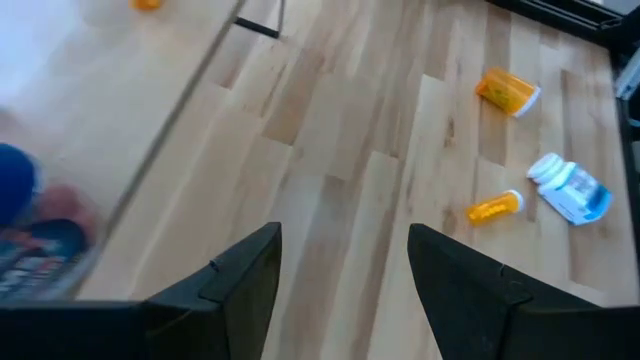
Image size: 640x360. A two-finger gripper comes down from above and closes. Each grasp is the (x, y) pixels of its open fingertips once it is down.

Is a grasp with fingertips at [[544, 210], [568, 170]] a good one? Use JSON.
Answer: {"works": true}

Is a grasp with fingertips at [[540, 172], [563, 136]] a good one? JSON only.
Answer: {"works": false, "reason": "finger_hits_object"}

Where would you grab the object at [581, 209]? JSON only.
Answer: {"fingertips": [[524, 185], [546, 152]]}

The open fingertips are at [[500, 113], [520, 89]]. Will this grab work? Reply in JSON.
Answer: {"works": true}

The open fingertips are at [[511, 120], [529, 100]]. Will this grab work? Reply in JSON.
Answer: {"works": true}

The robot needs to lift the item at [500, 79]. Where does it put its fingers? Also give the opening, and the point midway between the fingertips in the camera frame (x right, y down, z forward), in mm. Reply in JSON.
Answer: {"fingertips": [[474, 80], [522, 116]], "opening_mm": 82, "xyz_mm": [243, -116, 443]}

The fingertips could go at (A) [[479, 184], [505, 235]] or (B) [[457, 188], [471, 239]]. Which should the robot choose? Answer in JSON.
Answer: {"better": "A", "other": "misses"}

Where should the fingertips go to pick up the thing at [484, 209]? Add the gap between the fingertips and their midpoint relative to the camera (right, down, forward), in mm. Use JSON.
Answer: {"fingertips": [[485, 187], [505, 228]], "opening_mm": 52, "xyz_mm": [206, 30, 384]}

